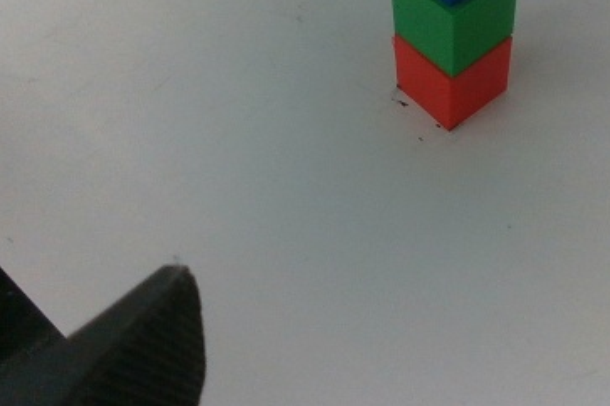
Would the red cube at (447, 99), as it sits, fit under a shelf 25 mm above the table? Nope
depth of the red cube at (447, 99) 443 mm
